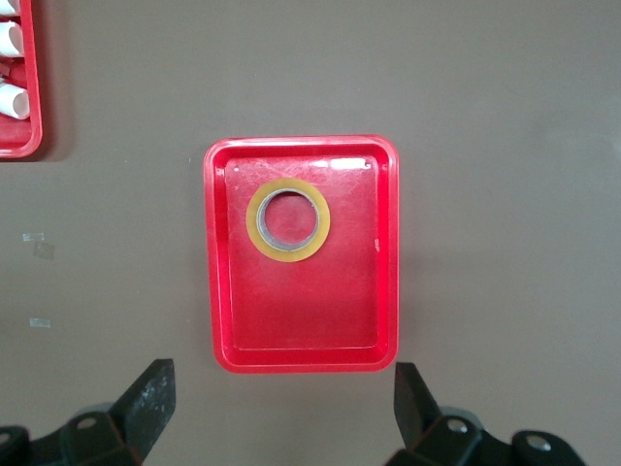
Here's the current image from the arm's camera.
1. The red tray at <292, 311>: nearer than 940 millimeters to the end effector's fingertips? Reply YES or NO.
YES
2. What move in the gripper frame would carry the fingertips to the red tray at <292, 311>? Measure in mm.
16 millimeters left; 101 millimeters down; 390 millimeters forward
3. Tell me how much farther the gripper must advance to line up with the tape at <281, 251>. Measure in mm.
339 millimeters
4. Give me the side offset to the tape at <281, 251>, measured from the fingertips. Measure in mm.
27 millimeters left
